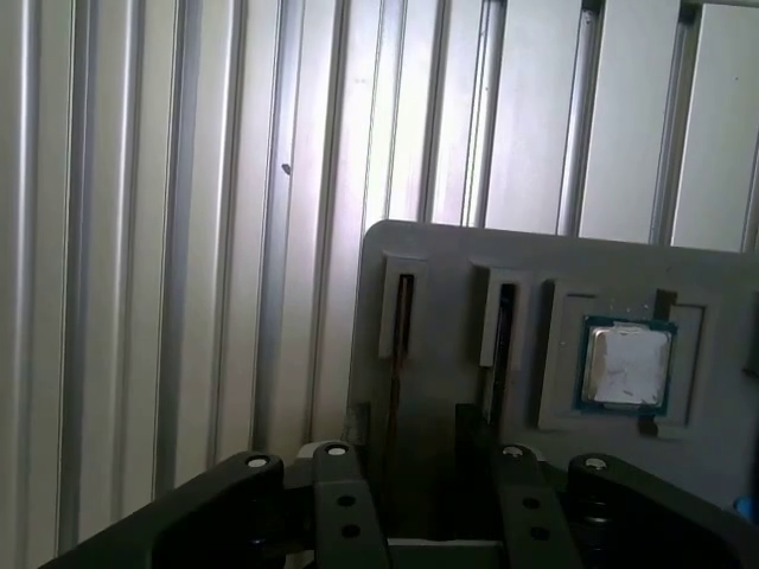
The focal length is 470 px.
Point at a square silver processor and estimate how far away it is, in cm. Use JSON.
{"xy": [629, 355], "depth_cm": 17.6}
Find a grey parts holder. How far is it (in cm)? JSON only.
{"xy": [491, 289], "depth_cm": 16.6}
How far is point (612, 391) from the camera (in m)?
0.18
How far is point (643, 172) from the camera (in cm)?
18.9
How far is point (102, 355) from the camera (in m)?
0.19
